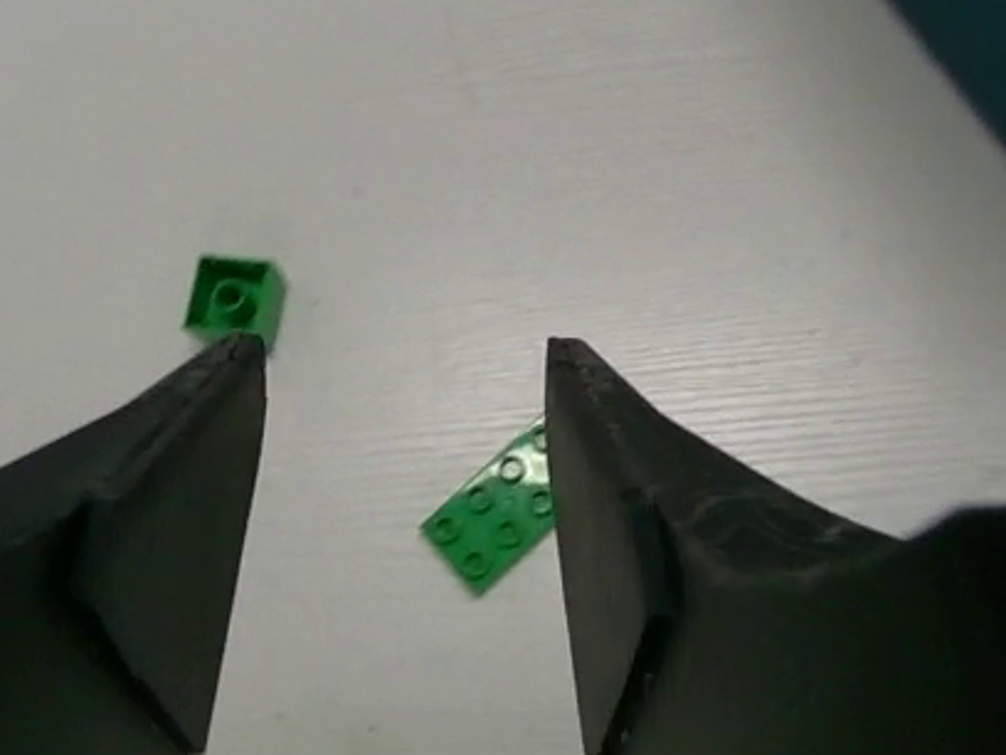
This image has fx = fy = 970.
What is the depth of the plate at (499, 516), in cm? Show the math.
Physical size ≈ 3.2 cm
Edge pixels: (477, 475), (538, 543)
Size in pixels = √((538 - 477)² + (543 - 475)²) = 91 px
Distance = focal length · physical size / size in pixels = 970 · 3.2 / 91 = 34.1 cm
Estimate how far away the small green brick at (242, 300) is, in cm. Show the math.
Physical size ≈ 3.8 cm
Edge pixels: (190, 293), (283, 306)
Size in pixels = √((283 - 190)² + (306 - 293)²) = 94 px
Distance = focal length · physical size / size in pixels = 970 · 3.8 / 94 = 39.2 cm
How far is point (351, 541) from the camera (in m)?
0.36
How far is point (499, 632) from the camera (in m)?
0.34
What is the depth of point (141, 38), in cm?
46.7
